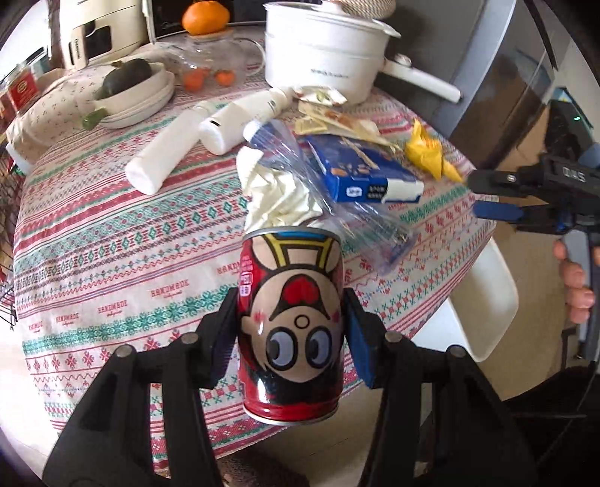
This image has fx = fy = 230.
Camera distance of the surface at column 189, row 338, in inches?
2.9 inches
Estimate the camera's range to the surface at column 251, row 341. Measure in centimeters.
8.7 centimeters
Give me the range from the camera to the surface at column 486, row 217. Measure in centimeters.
17.0 centimeters
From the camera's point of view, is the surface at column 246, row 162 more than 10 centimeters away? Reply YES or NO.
YES
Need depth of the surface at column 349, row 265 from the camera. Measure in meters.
0.228 meters
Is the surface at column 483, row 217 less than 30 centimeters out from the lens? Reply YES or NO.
YES
